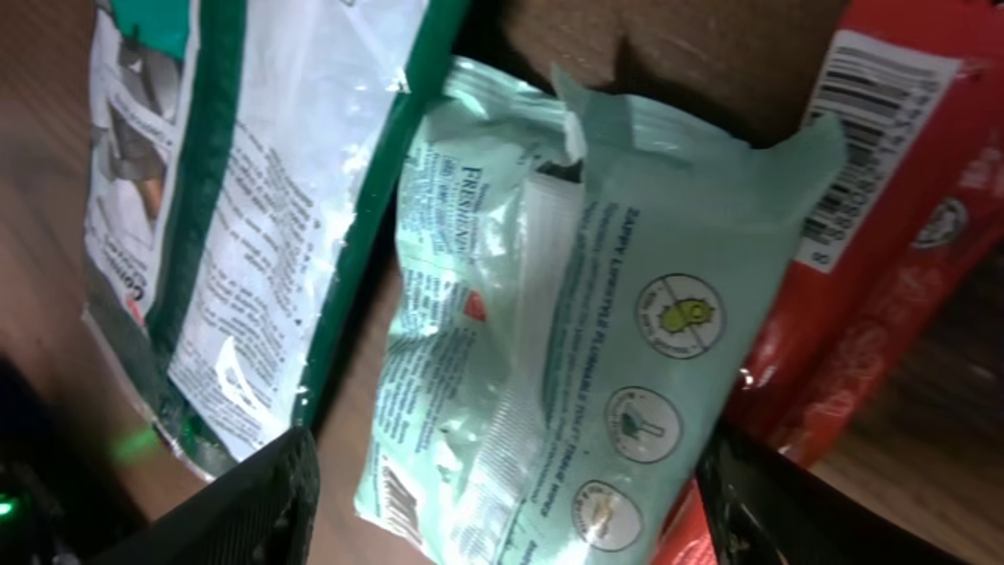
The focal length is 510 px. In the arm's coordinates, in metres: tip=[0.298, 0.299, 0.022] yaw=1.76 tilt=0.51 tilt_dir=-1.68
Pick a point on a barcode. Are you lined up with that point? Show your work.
Barcode: at (883, 83)
Spot straight below the gripper: (513, 447)
Gap right in the picture ≈ 0.050 m
Gap up in the picture ≈ 0.067 m
Picture right, in the arm's axes = (cos(yaw), sin(yaw)) = (cos(1.76), sin(1.76)) = (-0.188, 0.982)
Picture up, in the arm's axes = (-sin(yaw), cos(yaw)) = (-0.982, -0.188)
Move = gap right · picture right + gap up · picture up = 0.050 · (-0.188, 0.982) + 0.067 · (-0.982, -0.188) = (-0.075, 0.037) m
Target = tip + move = (0.298, 0.299) + (-0.075, 0.037) = (0.223, 0.336) m
Distance to move = √((-0.075)² + 0.037²) = 0.084 m
Lined up (within 0.02 m)? 0.084 ≥ 0.02, so no
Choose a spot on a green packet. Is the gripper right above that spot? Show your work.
Green packet: at (601, 220)
Spot straight below the gripper: (513, 447)
Gap right in the picture ≈ 0.014 m
Gap up in the picture ≈ 0.046 m
Picture right, in the arm's axes = (cos(yaw), sin(yaw)) = (cos(1.76), sin(1.76)) = (-0.188, 0.982)
Picture up, in the arm's axes = (-sin(yaw), cos(yaw)) = (-0.982, -0.188)
Move = gap right · picture right + gap up · picture up = 0.014 · (-0.188, 0.982) + 0.046 · (-0.982, -0.188) = (-0.048, 0.005) m
Target = tip + move = (0.298, 0.299) + (-0.048, 0.005) = (0.250, 0.304) m
Distance to move = √((-0.048)² + 0.005²) = 0.048 m
Lined up (within 0.02 m)? 0.048 ≥ 0.02, so no
